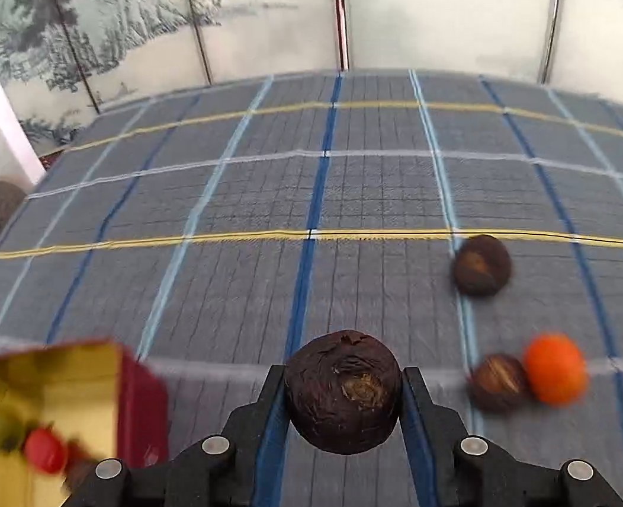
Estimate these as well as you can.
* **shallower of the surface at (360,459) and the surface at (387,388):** The surface at (387,388).
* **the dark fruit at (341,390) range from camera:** 9.4 centimetres.
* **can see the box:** Yes.
